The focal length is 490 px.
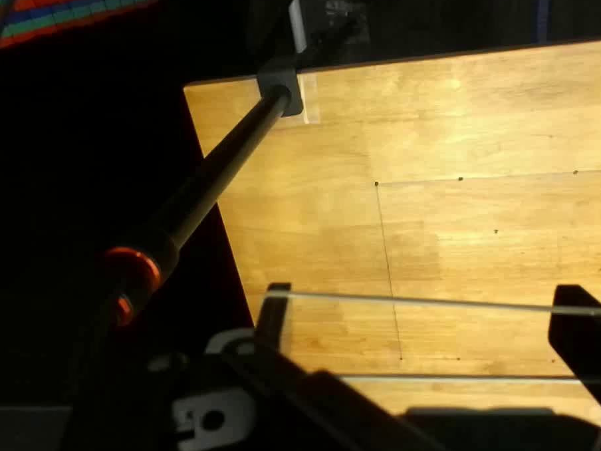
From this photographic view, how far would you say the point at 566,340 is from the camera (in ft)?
0.480

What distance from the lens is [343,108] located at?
582mm

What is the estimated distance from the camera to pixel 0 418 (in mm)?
131

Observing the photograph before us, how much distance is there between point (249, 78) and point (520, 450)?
55.9 centimetres

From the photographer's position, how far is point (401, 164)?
0.601 meters

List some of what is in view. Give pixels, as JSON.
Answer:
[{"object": "rubber band", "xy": [468, 304]}]

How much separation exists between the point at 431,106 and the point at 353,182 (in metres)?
0.138

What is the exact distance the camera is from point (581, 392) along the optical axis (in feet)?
2.294

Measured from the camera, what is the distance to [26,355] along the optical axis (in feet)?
0.493

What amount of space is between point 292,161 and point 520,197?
11.35 inches

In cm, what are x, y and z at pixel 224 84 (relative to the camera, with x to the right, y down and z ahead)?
(-9.1, -17.0, 59.9)

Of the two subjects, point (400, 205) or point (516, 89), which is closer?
point (516, 89)

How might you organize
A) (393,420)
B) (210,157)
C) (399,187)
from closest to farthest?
(393,420) → (210,157) → (399,187)

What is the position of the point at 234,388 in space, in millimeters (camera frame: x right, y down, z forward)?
(-15, 36, 109)

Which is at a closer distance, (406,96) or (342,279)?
(406,96)

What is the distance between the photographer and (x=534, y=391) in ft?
2.365

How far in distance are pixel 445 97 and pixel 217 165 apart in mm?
287

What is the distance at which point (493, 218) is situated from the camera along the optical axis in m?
0.608
